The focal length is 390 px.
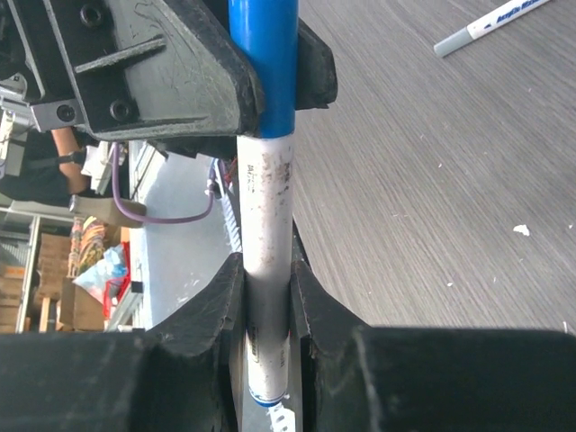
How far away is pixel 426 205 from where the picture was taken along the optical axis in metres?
0.320

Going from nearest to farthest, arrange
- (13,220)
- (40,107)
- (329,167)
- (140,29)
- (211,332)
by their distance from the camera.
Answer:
(211,332), (140,29), (40,107), (329,167), (13,220)

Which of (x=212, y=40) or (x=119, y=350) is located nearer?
(x=119, y=350)

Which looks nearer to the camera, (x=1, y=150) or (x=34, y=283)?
(x=1, y=150)

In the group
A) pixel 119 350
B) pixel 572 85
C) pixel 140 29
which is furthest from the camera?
pixel 572 85

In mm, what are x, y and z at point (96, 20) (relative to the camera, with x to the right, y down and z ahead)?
(-61, -62, 122)

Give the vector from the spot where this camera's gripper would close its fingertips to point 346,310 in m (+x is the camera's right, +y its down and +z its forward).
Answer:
(0.021, 0.003, -0.056)

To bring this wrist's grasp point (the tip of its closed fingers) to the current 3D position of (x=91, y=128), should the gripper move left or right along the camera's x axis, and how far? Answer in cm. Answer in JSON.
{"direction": "left", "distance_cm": 5.7}

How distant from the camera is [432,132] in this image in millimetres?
328

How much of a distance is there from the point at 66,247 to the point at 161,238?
3639 millimetres

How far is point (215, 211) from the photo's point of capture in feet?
2.091

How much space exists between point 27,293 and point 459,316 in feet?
13.303

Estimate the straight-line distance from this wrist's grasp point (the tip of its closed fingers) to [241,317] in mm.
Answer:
46

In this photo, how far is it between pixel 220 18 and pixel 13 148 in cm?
94.7

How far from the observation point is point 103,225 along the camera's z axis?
364.3 centimetres

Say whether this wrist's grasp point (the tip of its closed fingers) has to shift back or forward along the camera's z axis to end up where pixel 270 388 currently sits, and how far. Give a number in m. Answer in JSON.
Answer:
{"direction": "back", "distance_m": 0.022}

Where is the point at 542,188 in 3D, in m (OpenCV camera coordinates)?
(0.163, -0.018, 0.253)

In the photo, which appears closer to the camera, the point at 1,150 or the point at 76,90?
the point at 76,90

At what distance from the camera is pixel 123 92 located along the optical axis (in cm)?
12.7

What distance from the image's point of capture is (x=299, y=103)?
95 millimetres

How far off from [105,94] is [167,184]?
765 millimetres

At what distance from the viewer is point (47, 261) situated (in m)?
3.688

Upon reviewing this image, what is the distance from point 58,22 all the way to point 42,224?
15.319 ft

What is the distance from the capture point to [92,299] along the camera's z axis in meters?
3.292

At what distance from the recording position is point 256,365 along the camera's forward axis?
0.125 metres

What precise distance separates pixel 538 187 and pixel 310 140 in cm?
26.1

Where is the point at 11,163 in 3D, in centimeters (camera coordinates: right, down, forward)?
(-62.9, -12.0, 86.0)
